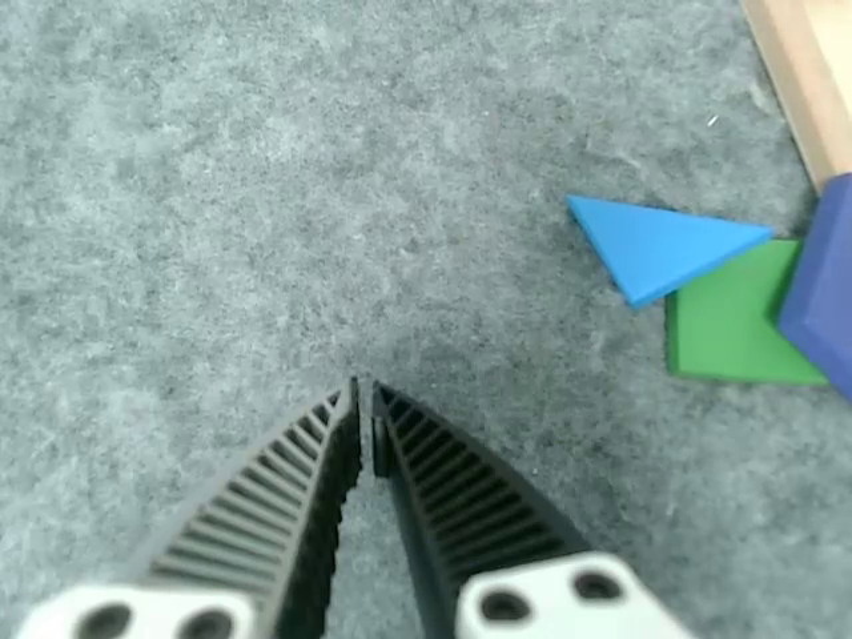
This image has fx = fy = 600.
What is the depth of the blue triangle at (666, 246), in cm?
13.6
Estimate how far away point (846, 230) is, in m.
0.135
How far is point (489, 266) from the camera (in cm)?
14.8
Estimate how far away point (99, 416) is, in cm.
14.1
